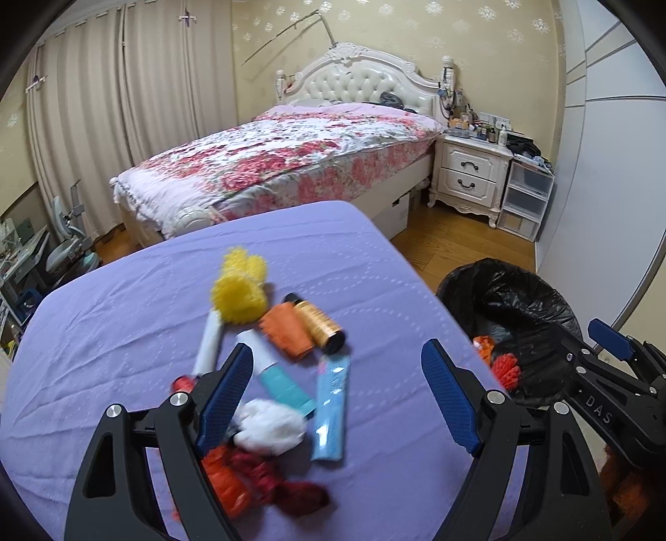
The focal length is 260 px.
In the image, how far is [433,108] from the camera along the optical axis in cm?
158.4

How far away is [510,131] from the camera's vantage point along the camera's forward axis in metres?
1.32

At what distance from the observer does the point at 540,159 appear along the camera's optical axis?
1.11 m

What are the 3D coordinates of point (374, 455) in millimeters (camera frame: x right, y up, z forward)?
(26, -121, 143)

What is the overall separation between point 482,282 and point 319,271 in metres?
0.30

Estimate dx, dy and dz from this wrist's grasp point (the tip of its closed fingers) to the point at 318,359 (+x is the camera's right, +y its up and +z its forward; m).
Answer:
(-0.015, -0.032, 0.075)

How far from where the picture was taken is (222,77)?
2.07 metres

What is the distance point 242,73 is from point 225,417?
3.56m

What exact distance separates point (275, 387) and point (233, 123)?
335.5cm

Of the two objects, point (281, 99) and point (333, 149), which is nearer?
point (333, 149)

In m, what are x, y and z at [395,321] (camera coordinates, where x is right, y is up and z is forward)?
(0.054, -0.039, 0.230)

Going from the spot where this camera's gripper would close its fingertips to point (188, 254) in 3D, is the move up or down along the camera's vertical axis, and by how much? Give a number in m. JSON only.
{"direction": "up", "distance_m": 0.072}

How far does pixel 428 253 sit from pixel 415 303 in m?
1.20

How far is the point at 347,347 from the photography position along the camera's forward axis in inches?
8.38

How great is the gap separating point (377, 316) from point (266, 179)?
540mm

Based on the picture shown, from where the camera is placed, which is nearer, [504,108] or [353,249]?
[353,249]

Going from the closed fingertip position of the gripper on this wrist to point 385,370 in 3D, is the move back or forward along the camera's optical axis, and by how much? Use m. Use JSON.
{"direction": "forward", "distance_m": 0.063}

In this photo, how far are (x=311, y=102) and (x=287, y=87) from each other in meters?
0.60

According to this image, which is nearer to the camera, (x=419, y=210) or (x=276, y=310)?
(x=276, y=310)

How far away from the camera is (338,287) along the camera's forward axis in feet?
0.88

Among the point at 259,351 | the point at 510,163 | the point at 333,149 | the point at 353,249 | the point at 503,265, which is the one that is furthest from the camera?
the point at 510,163

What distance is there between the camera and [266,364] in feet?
0.63

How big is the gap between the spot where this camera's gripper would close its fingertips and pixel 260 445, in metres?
0.08

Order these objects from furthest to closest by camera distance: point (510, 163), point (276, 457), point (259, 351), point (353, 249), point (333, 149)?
point (510, 163)
point (333, 149)
point (353, 249)
point (259, 351)
point (276, 457)

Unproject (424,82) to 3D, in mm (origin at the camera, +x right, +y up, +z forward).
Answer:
(692, 1549, 1473)

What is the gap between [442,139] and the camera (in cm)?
140.0

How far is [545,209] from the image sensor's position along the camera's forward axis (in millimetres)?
1228
